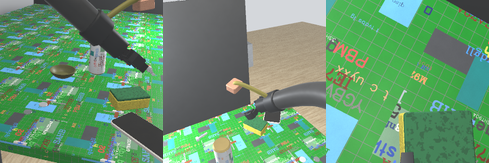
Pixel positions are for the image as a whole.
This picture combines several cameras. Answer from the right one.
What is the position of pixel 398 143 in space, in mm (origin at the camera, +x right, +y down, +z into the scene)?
(-8, 57, 218)

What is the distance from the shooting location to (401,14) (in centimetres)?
23.9

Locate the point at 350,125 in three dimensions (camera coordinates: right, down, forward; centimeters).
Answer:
(-5.1, 3.9, 21.3)

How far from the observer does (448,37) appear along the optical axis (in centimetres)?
24.4

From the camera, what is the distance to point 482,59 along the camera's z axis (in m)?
0.247

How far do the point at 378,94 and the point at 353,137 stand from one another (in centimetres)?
4.5

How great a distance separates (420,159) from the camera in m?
0.186

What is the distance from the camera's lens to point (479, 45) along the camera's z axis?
0.248 metres

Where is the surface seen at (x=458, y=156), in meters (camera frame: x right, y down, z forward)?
(0.040, 0.059, 0.192)

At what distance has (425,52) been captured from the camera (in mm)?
237

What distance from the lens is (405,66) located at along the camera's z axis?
231 millimetres

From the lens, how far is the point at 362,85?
0.220 m

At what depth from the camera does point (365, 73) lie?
8.76 inches
